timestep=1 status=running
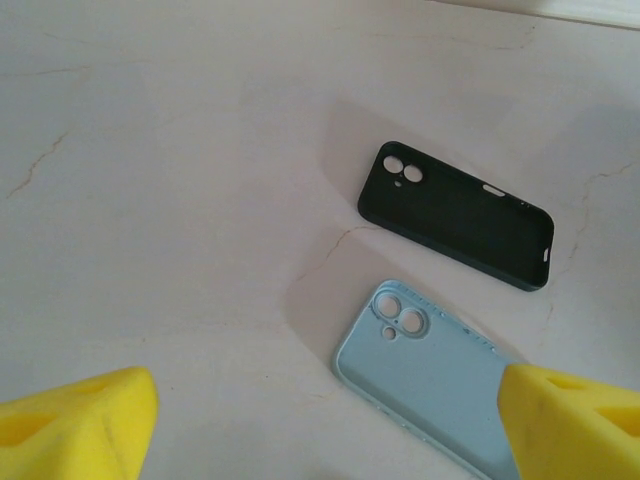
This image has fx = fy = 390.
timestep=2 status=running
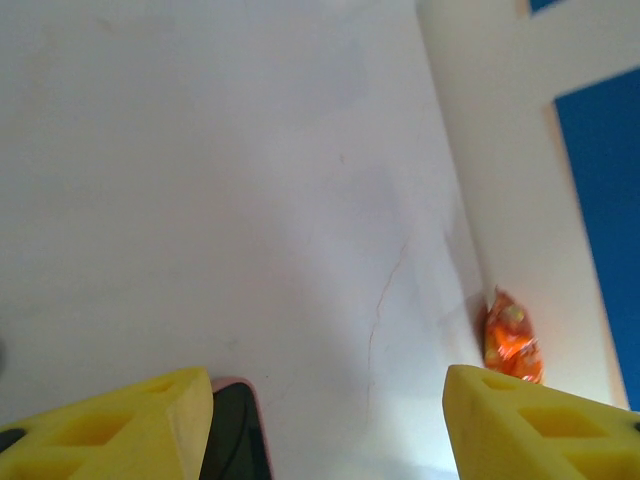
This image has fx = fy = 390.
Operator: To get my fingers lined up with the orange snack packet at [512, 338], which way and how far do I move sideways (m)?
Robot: right 0.219
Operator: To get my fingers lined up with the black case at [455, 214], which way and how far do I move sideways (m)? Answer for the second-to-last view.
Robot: right 0.100
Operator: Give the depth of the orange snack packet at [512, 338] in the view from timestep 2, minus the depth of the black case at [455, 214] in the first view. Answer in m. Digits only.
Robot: 0.153
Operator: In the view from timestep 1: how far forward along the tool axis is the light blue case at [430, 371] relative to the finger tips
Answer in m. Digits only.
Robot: 0.115
